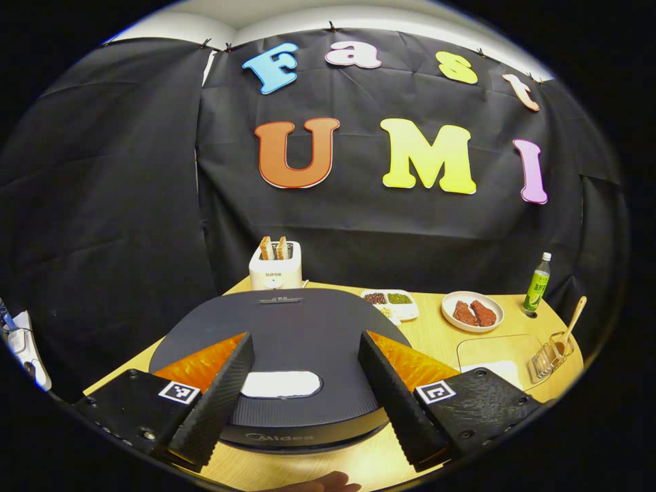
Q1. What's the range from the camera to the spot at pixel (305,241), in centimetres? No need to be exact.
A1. about 63 cm

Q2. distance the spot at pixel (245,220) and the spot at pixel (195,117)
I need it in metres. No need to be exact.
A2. about 0.51 m

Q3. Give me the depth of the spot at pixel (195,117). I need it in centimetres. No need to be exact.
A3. about 56 cm

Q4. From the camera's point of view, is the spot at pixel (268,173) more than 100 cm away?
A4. nope

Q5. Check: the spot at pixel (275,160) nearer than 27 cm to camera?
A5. nope

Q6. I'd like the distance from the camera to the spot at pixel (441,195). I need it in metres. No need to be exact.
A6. about 0.54 m

